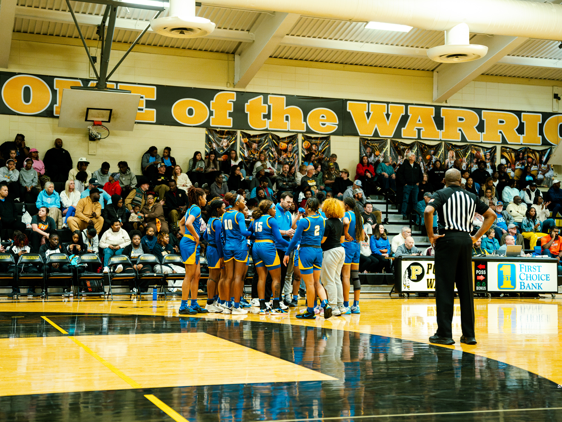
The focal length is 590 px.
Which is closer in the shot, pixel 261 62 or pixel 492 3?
pixel 492 3

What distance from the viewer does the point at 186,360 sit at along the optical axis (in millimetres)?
4813

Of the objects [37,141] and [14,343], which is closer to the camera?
[14,343]

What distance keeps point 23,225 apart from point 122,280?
297 cm

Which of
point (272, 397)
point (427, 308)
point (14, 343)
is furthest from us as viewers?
point (427, 308)

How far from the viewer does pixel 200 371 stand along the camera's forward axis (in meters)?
4.37

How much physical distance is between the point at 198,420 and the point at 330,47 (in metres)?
15.9

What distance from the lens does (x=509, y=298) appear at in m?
13.2

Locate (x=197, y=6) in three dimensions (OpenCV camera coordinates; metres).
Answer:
(-1.88, -4.63, 13.36)

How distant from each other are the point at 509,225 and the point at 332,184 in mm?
5263

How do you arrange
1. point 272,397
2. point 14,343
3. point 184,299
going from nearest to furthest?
point 272,397 < point 14,343 < point 184,299

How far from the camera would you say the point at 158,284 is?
1207 cm

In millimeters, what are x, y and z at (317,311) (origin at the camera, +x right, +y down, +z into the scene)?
(538, 1471, 8700)

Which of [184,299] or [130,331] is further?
[184,299]

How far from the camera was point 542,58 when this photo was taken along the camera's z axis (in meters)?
19.7

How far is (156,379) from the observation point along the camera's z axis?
4.06 meters

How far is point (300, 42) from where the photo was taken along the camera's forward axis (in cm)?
1723

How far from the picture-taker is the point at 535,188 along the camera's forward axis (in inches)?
796

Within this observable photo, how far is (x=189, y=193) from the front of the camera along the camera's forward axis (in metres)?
8.37

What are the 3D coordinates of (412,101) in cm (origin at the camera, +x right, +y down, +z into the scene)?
(449, -375, 2035)

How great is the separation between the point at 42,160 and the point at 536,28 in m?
13.4

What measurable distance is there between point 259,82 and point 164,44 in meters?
3.19

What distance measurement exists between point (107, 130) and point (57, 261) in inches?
209
